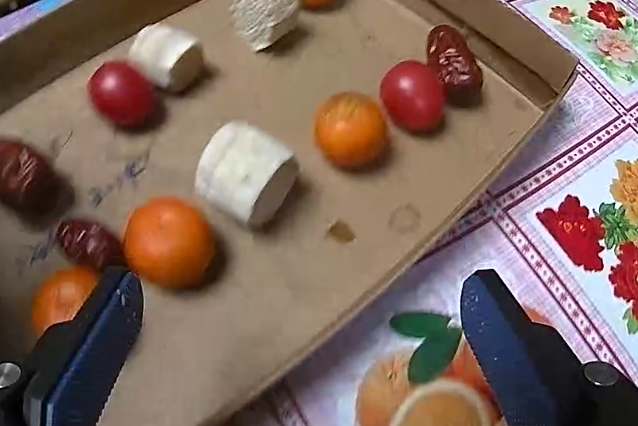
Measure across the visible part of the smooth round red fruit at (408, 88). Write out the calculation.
Physical size ≈ 3.3 cm
Edge pixels: (396, 65), (430, 129)
Apparent size = √((430 − 396)² + (129 − 65)²) = 72 px
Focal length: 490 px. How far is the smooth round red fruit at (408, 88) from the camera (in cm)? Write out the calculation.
Depth = focal length × physical size ÷ apparent size = 490 × 3.3 ÷ 72 = 22.5 cm
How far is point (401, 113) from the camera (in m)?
0.222
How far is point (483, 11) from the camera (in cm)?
24.9
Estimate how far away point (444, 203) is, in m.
0.210
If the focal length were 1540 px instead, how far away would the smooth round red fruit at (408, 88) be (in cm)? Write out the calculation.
Depth = focal length × physical size ÷ apparent size = 1540 × 3.3 ÷ 72 = 70.6 cm
